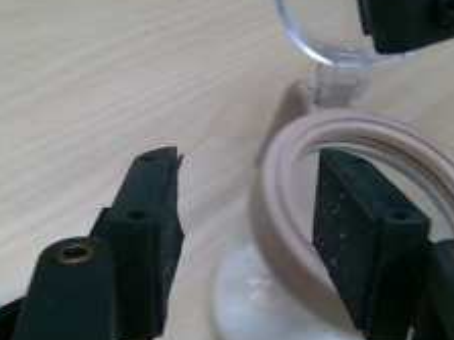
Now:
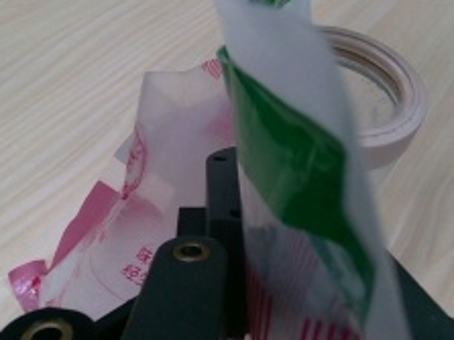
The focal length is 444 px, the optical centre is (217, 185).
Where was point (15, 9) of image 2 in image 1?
[31, 4]
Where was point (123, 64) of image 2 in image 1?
[134, 92]
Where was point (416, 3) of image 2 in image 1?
out of view
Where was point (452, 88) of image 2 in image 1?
out of view
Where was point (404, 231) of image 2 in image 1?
out of view
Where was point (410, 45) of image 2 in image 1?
out of view
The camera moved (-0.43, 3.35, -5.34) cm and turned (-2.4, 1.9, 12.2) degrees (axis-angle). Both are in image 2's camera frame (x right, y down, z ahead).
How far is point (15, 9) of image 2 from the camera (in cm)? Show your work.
Same point in image 1: (31, 4)
Lens distortion: small
Without the rotation = (31, 4) rotated by (2.4, -1.9, -12.2) degrees = (-27, 26)
Disparity in x = -27 - 15 = -42 px
Pixels from centre = -27 - 217 = -244 px
Depth = (focal length · move right - pixels from centre · move ahead) / disparity = (444 · (-0.43) - (-244) · (-5.34)) / (-42) = (-190.92 - 1302.96) / (-42) = -1493.88 / (-42) = 35.6 cm
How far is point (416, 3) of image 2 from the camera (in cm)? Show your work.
Same point in image 1: out of view, so can't triangulate
Depth by eye ≈ 41.5 cm
